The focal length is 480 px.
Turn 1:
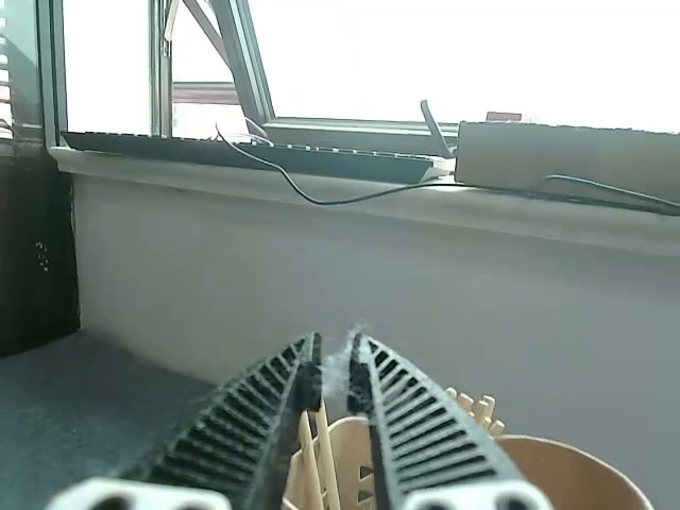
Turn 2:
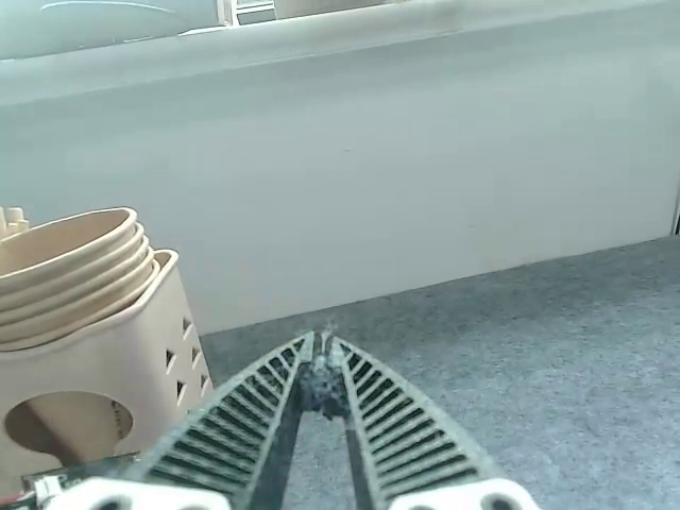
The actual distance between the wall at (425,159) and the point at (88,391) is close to thirty-five centimetres.
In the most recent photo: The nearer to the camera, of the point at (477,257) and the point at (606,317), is the point at (606,317).
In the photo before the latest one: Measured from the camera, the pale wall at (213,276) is fifty-seven centimetres away.
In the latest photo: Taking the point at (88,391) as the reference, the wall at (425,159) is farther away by twenty-eight centimetres.
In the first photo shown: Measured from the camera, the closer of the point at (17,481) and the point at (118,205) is the point at (17,481).
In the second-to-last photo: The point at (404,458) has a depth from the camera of eight centimetres.
